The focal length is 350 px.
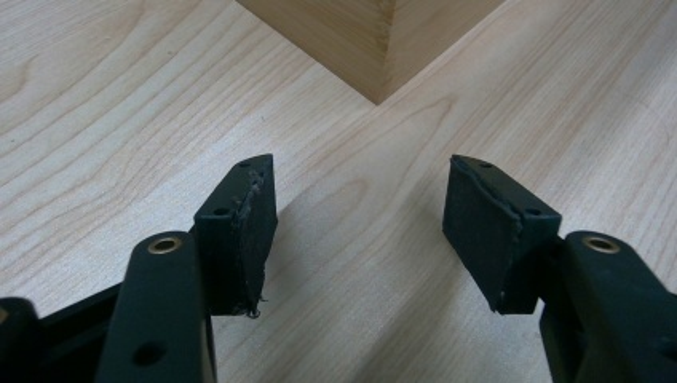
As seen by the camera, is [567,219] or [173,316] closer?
[173,316]

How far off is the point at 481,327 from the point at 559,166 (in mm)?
64

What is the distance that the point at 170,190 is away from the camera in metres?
0.112

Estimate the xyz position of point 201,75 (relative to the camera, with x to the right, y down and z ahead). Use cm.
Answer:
(-5.3, -4.5, 13.3)

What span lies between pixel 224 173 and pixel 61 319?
6.4cm

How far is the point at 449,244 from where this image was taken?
107 mm

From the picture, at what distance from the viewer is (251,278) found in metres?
0.074

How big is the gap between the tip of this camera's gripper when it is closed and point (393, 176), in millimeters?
12

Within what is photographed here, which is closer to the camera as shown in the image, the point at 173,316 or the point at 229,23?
the point at 173,316

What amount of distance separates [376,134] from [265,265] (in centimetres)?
5.8

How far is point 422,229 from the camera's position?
10.9 cm

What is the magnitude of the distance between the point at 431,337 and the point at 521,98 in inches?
3.78

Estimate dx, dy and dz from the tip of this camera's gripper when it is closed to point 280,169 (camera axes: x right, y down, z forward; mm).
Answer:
(-29, -9, 5)

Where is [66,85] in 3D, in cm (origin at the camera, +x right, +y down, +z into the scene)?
(-10.3, -4.0, 13.0)

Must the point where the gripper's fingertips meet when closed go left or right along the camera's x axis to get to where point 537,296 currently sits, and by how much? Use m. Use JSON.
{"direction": "right", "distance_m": 0.029}

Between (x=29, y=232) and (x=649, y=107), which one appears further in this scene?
(x=649, y=107)

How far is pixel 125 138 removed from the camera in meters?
0.120

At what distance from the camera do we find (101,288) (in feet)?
0.322

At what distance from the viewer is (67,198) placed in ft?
0.361

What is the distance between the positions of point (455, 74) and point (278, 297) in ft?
0.351

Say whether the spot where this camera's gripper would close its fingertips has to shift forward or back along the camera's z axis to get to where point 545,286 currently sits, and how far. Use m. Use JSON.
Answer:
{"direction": "back", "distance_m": 0.047}

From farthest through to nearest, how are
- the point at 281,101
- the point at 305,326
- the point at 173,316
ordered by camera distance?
the point at 281,101 → the point at 305,326 → the point at 173,316

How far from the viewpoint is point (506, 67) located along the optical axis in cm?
13.9

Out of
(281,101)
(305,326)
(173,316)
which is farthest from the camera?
(281,101)

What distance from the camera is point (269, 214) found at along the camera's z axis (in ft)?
0.297

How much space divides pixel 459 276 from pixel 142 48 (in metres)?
0.146

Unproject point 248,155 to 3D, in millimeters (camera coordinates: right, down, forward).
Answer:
(-31, -12, 118)
